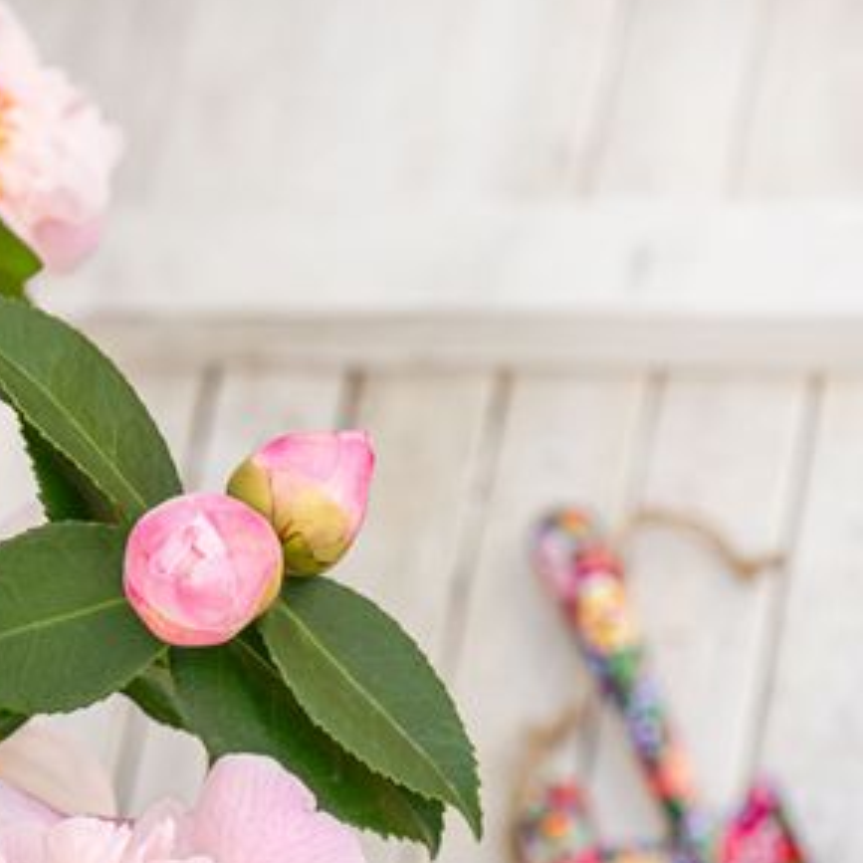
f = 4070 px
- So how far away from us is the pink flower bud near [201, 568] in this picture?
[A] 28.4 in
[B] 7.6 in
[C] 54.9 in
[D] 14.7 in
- A
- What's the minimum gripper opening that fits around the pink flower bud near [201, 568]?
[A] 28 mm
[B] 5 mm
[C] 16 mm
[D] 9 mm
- A
